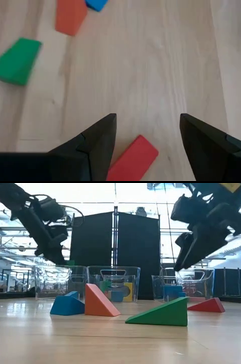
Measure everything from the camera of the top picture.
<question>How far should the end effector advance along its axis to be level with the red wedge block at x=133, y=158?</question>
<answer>3.1cm.</answer>
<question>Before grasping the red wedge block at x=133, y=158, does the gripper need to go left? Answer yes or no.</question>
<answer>Yes.</answer>
